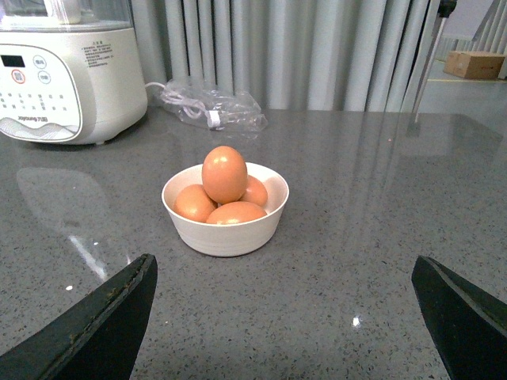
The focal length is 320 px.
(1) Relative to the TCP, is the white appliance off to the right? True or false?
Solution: False
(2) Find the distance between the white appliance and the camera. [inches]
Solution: 16.5
